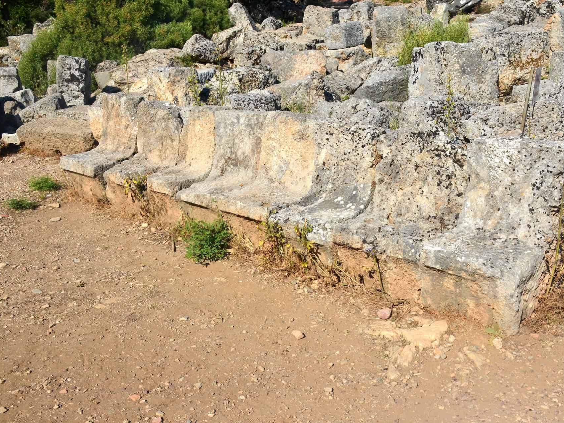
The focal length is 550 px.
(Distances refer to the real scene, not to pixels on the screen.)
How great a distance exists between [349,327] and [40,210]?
4121mm

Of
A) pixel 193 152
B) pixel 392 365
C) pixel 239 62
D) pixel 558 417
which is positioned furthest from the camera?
pixel 239 62

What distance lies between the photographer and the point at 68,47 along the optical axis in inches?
633

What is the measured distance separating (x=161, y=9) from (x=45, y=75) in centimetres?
449

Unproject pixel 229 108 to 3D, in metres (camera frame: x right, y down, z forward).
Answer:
(-0.51, -1.02, 5.48)

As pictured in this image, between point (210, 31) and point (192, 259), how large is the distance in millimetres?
14227

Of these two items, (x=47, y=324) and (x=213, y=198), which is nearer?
(x=47, y=324)

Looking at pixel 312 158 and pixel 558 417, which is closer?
pixel 558 417

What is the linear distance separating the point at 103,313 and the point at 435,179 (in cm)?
242

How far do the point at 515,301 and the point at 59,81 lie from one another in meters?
11.5

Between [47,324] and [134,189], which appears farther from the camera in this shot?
[134,189]

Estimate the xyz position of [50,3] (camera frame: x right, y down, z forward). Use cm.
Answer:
(-930, -836, 2244)

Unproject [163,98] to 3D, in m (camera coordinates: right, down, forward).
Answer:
(-1.64, -1.57, 7.69)

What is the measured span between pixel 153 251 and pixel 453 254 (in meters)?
2.69

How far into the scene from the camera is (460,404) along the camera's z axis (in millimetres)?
2646

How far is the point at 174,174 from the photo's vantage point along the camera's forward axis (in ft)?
17.5

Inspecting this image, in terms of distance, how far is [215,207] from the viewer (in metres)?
4.62

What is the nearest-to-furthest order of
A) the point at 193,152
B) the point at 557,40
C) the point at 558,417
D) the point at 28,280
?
the point at 558,417
the point at 28,280
the point at 193,152
the point at 557,40

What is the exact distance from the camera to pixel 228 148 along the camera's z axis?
509cm

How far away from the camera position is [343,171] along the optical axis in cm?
410

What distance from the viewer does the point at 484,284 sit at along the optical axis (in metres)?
3.00

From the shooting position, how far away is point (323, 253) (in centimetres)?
384

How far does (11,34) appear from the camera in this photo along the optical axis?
2109 centimetres
